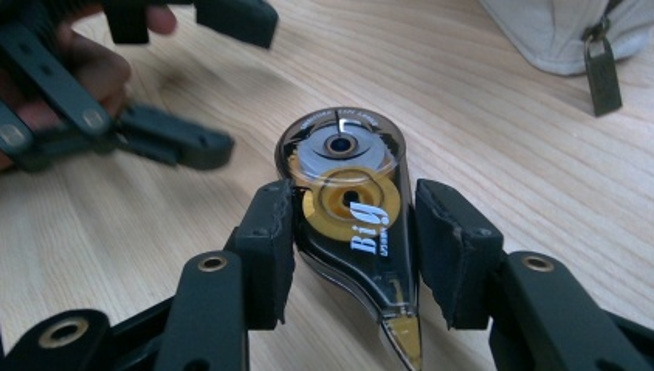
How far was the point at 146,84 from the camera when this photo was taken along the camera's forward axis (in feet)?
0.72

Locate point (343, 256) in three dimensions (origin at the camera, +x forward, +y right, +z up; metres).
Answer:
(0.085, 0.004, -0.018)

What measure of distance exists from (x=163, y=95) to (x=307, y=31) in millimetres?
97

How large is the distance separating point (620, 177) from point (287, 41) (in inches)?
6.87

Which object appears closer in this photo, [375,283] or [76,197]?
[375,283]

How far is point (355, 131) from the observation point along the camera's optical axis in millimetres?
117

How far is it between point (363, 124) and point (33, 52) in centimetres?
11.8

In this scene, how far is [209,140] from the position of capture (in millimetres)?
123

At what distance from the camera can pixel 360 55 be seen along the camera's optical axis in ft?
0.59

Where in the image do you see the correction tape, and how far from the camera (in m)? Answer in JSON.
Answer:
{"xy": [351, 202], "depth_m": 0.093}

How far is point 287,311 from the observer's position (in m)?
0.12

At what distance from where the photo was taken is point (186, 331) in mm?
50

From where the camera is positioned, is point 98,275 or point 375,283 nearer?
point 375,283

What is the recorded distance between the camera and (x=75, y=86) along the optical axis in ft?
0.39

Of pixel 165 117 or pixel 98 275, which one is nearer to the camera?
pixel 165 117

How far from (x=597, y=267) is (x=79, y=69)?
0.761ft

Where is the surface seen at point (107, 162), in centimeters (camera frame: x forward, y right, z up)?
(18.9, -12.4, 1.3)

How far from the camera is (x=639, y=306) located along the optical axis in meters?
0.10
